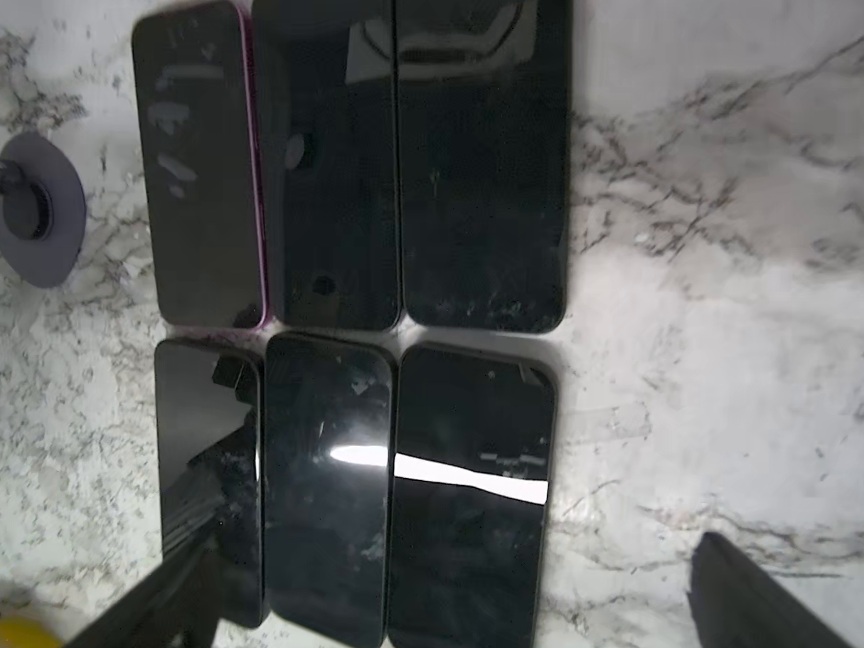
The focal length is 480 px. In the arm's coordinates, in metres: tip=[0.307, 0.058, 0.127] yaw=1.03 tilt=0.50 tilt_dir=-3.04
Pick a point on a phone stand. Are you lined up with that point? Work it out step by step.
Phone stand: at (43, 207)
Spot straight below the gripper: (527, 404)
Error right in the image ≈ -0.286 m
Error up in the image ≈ 0.084 m
Image right, in the arm's axes = (cos(yaw), sin(yaw)) = (cos(1.03), sin(1.03)) = (0.515, 0.857)
Image up, in the arm's axes = (-sin(yaw), cos(yaw)) = (-0.857, 0.515)
Move = error right * image right + error up * image up = -0.286 * (0.515, 0.857) + 0.084 * (-0.857, 0.515) = (-0.219, -0.202) m
Goal = tip + move = (0.307, 0.058) + (-0.219, -0.202) = (0.088, -0.144) m
Distance to move = sqrt((-0.219)^2 + (-0.202)^2) = 0.298 m
Lined up (within 0.02 m)? 0.298 >= 0.02, so no
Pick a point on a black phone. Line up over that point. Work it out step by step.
Black phone: at (323, 14)
Spot straight below the gripper: (527, 404)
Error right in the image ≈ -0.088 m
Error up in the image ≈ 0.154 m
Image right, in the arm's axes = (cos(yaw), sin(yaw)) = (cos(1.03), sin(1.03)) = (0.515, 0.857)
Image up, in the arm's axes = (-sin(yaw), cos(yaw)) = (-0.857, 0.515)
Move = error right * image right + error up * image up = -0.088 * (0.515, 0.857) + 0.154 * (-0.857, 0.515) = (-0.177, 0.004) m
Goal = tip + move = (0.307, 0.058) + (-0.177, 0.004) = (0.130, 0.062) m
Distance to move = sqrt((-0.177)^2 + 0.004^2) = 0.177 m
Already lined up (within 0.02 m)? 0.177 >= 0.02, so no
